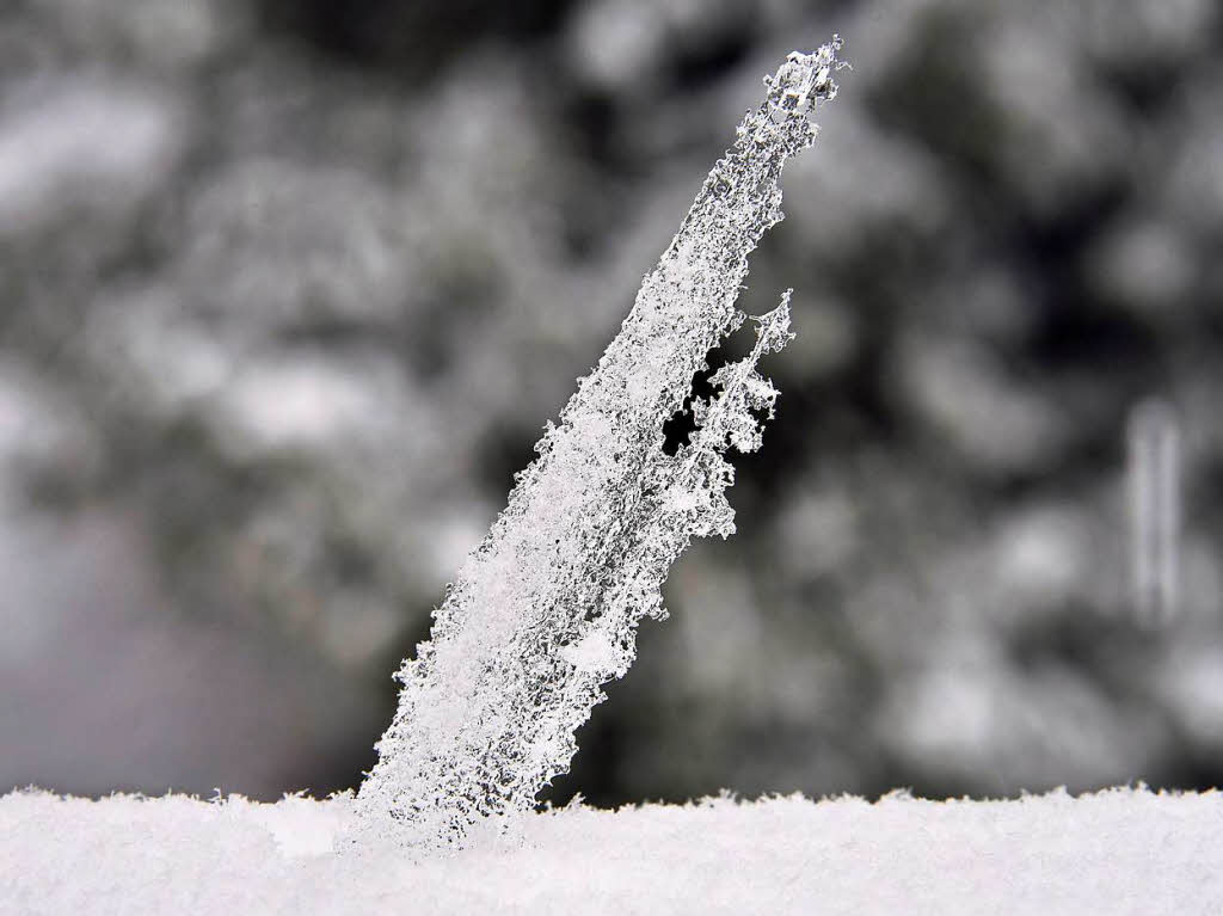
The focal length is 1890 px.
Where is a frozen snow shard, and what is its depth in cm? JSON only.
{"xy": [596, 515], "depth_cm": 23.9}
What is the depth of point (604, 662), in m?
0.236
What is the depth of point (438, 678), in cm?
23.8
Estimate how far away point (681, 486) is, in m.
0.239
